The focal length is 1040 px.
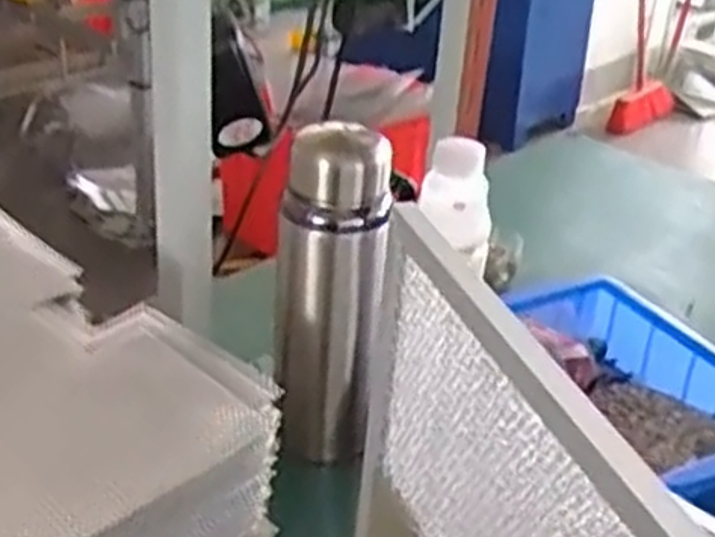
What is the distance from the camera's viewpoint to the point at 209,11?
2.364 ft

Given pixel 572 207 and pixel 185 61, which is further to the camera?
pixel 572 207

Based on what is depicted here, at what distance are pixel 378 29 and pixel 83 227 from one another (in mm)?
926

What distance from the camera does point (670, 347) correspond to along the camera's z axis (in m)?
0.854

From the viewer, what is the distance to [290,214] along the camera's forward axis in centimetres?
70.5

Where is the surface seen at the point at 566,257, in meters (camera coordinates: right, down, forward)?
(0.265, -0.013, 1.332)

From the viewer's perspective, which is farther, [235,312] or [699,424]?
[235,312]

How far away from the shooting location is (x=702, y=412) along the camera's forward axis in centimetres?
81.5

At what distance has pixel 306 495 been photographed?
81.7 cm

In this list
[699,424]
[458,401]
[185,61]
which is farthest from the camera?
[699,424]

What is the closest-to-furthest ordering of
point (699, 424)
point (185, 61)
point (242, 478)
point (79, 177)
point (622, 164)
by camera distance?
1. point (242, 478)
2. point (185, 61)
3. point (699, 424)
4. point (622, 164)
5. point (79, 177)

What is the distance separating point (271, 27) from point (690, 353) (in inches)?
60.88

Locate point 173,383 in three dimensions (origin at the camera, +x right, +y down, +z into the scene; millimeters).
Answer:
(-105, 66, 593)

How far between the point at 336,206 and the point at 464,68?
314 mm

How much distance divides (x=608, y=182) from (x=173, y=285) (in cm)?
71.5

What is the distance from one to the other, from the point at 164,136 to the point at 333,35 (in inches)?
82.75

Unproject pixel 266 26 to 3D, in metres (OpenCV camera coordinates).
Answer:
(-0.190, -0.506, 2.186)

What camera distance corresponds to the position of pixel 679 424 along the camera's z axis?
2.621 feet

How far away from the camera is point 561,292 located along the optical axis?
906mm

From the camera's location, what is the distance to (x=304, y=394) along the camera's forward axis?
30.34 inches

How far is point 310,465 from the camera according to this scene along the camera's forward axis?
2.652 ft

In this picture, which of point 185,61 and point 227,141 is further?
point 227,141

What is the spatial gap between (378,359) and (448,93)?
0.577 meters
